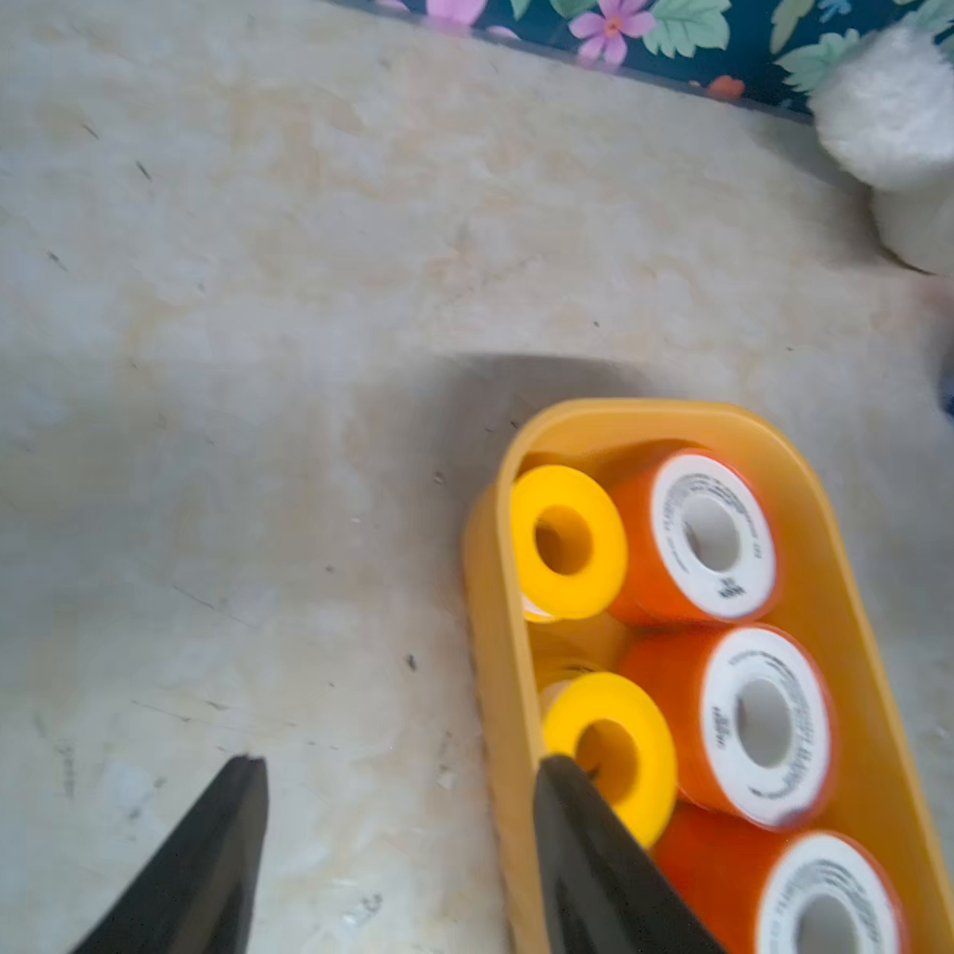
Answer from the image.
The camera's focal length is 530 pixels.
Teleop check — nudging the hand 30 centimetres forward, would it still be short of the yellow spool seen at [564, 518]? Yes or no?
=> No.
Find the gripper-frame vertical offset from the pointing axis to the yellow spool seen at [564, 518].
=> Down: 2.7 centimetres.
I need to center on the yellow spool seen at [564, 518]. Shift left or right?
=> Right.
